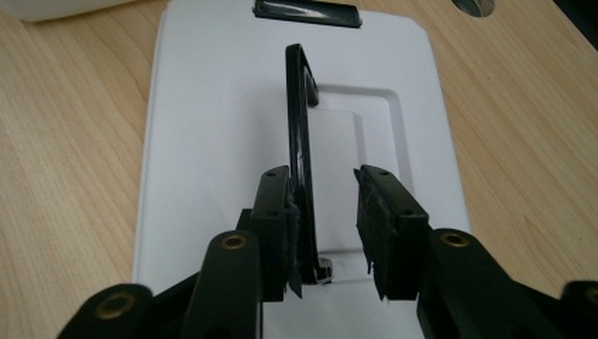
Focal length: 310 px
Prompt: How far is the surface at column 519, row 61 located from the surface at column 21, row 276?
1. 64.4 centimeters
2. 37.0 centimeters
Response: 2. 37.0 centimeters

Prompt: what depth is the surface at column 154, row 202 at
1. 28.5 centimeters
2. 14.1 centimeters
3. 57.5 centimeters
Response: 2. 14.1 centimeters

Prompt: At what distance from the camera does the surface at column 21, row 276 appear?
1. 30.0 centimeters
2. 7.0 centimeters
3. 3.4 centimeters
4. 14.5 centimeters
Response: 4. 14.5 centimeters

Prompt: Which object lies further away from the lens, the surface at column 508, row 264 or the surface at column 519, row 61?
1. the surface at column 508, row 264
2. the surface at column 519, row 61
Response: 2. the surface at column 519, row 61

